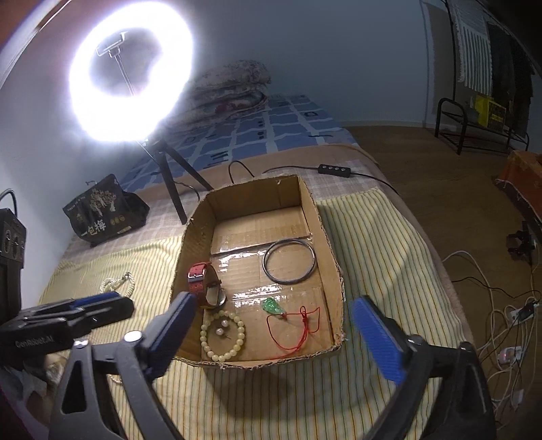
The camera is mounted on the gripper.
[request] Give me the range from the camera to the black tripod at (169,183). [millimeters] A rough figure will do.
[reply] 380 mm
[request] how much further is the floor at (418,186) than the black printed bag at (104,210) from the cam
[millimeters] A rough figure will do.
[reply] 467 mm
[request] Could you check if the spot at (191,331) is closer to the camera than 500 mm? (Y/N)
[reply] Y
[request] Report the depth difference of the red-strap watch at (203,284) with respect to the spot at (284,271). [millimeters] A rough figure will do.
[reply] -55 mm
